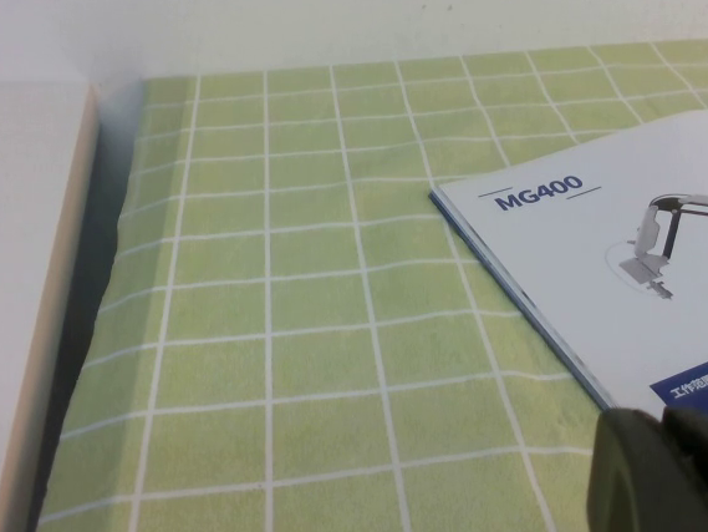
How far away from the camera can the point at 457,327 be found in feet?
1.15

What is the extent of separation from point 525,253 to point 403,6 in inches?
10.24

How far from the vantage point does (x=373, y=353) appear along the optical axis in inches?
13.42

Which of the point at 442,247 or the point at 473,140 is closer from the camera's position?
the point at 442,247

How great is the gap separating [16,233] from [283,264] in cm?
16.1

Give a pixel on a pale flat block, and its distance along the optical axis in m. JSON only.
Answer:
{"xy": [14, 314], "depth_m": 0.378}

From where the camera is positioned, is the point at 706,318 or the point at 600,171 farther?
the point at 600,171

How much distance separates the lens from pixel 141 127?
20.82 inches

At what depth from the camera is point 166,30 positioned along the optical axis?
1.848 ft

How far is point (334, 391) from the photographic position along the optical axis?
0.32m

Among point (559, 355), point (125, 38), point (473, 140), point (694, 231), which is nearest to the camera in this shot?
point (559, 355)

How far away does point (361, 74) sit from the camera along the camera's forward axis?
1.883 ft

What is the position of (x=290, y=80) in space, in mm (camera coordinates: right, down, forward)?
(-49, -142, 573)

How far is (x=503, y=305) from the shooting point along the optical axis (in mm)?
361

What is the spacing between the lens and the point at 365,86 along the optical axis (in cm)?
55.7

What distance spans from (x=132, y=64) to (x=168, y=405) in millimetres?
348

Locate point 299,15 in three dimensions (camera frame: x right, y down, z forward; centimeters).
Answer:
(-4.1, -18.8, 56.2)

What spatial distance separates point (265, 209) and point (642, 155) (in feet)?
0.77
